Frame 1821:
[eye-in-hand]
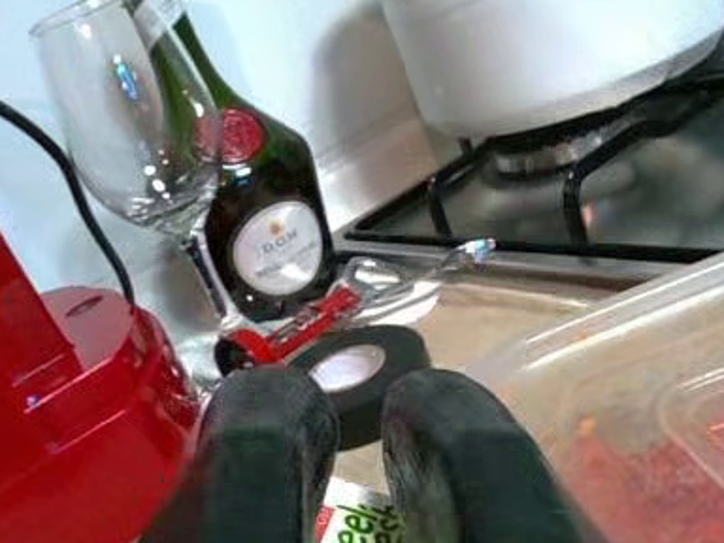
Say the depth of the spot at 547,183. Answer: 47.1 centimetres
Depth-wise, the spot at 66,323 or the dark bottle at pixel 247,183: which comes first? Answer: the spot at 66,323
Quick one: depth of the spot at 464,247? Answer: 41.0 centimetres
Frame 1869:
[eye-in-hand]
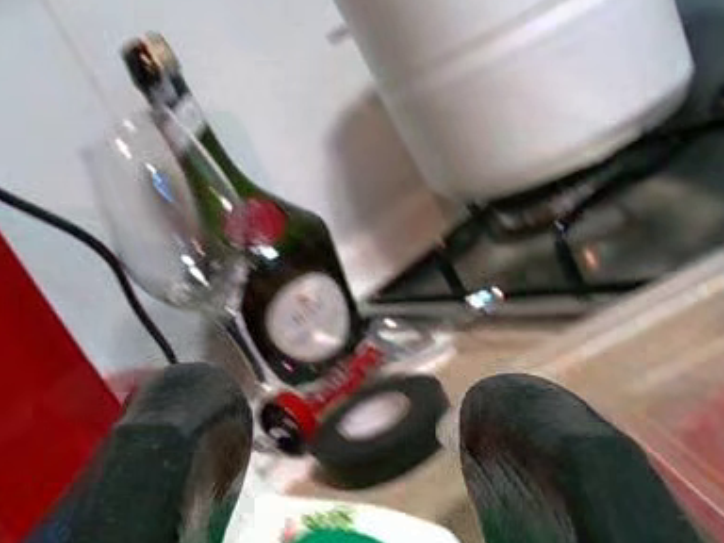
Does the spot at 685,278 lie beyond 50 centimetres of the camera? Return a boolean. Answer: false
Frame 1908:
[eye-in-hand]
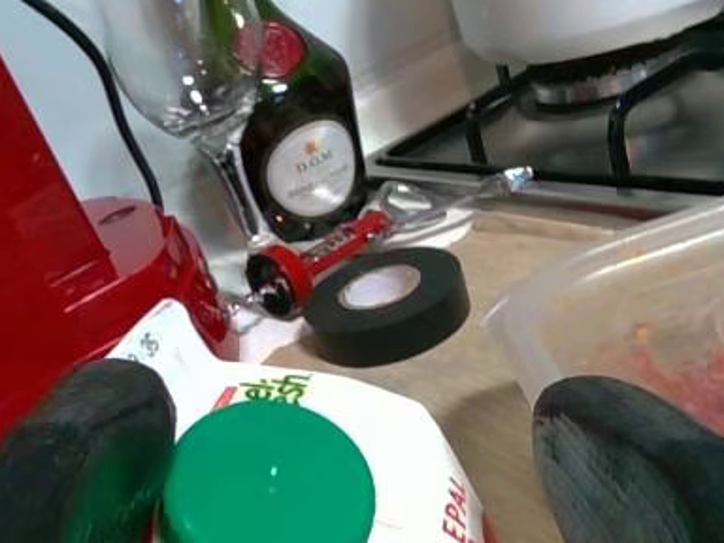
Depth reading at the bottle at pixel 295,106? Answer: 43.2 centimetres
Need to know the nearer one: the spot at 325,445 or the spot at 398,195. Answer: the spot at 325,445
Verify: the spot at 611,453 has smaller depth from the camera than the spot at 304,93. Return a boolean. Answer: true
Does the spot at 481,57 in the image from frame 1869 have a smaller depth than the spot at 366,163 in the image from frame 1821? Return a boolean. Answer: true
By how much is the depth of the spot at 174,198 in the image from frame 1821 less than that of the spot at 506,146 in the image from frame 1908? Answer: 8.4 centimetres
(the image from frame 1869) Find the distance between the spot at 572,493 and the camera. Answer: 6.8 centimetres
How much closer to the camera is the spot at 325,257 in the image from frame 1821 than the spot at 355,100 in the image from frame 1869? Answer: 20.4 centimetres
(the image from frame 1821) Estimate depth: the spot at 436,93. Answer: 48.4 centimetres
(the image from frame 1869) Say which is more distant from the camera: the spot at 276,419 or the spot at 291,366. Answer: the spot at 291,366
